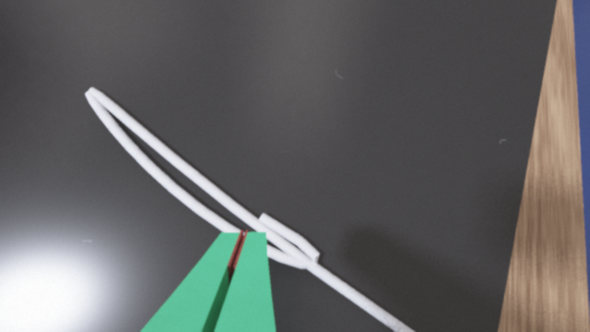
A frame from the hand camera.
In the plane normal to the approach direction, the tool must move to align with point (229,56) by three centimetres left and seven centimetres up.
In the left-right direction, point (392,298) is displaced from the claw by seven centimetres right.
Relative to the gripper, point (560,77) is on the right.
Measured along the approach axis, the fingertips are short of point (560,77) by thirteen centimetres.
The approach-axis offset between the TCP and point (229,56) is twelve centimetres.
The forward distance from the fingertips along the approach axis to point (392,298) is five centimetres.
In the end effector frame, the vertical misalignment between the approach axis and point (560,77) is five centimetres up.
